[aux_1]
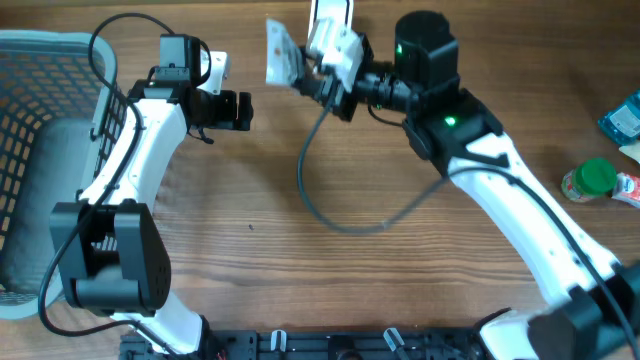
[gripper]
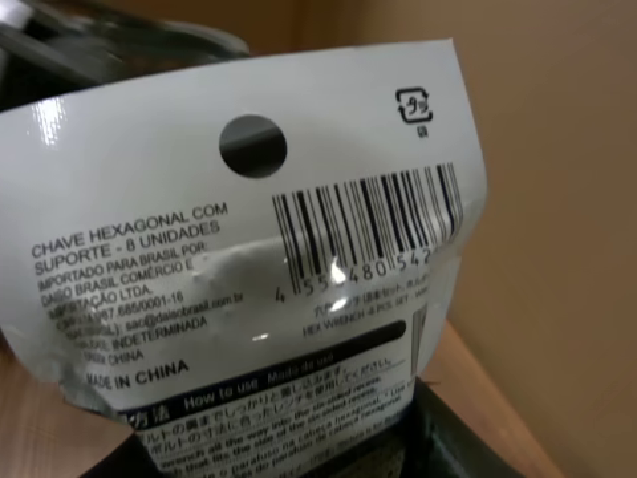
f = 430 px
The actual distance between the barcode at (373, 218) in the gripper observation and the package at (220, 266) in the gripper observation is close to 2.5 centimeters.
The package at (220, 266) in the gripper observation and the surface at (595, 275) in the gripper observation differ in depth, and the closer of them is the package at (220, 266) in the gripper observation.
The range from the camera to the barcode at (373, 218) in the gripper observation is 6.9 centimeters.
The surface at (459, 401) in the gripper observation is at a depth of 52.3 centimeters.
